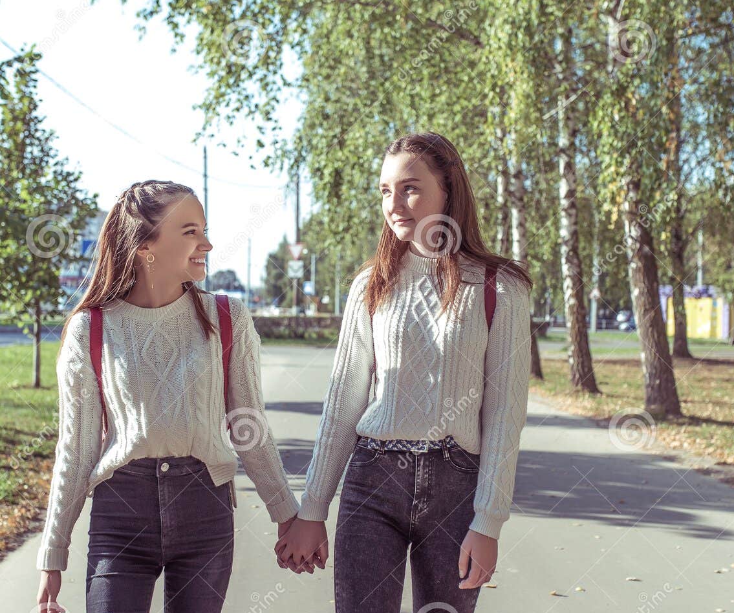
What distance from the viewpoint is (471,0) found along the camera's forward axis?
15.3 meters

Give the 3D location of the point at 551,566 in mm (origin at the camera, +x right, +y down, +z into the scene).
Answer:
(1139, 1600, 6436)

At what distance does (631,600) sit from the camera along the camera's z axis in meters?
5.70

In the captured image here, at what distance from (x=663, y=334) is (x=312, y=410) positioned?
5.13 m

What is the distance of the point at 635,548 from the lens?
275 inches

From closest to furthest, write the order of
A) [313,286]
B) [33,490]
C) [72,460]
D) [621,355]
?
1. [72,460]
2. [33,490]
3. [621,355]
4. [313,286]

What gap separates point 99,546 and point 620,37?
966 centimetres

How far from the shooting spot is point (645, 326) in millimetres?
14670

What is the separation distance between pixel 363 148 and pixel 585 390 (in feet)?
20.2

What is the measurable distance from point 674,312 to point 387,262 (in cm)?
2856

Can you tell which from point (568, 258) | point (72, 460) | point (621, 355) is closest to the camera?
point (72, 460)

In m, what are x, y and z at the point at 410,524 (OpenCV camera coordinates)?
(0.11, 0.56, 2.66)

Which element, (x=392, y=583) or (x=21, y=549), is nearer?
(x=392, y=583)

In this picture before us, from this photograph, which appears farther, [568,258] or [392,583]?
[568,258]

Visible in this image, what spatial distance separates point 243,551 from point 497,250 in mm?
16942

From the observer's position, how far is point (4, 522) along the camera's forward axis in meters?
7.64

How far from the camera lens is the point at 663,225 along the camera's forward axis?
36.2ft

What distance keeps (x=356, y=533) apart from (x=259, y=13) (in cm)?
1324

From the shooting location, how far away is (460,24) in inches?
611

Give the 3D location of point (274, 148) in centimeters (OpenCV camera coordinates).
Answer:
(-143, -244, 1632)

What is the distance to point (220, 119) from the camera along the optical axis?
16.1 metres

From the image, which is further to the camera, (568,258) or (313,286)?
(313,286)

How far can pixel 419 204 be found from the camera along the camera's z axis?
2.82 m
